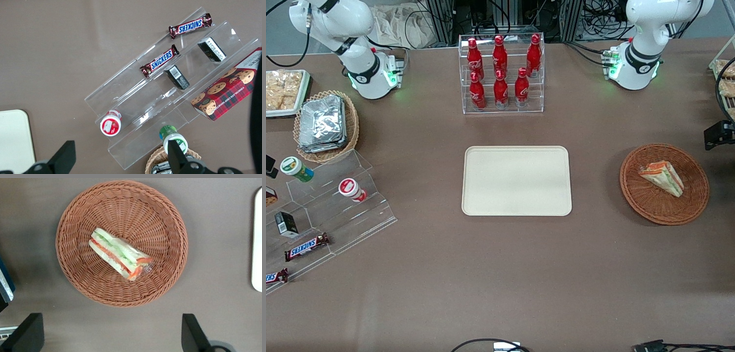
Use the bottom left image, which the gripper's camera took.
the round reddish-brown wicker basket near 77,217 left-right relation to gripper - left
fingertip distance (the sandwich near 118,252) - 32.2 centimeters
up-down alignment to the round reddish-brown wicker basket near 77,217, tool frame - up by 4.4 centimeters
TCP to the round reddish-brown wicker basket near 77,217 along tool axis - 38.5 centimeters
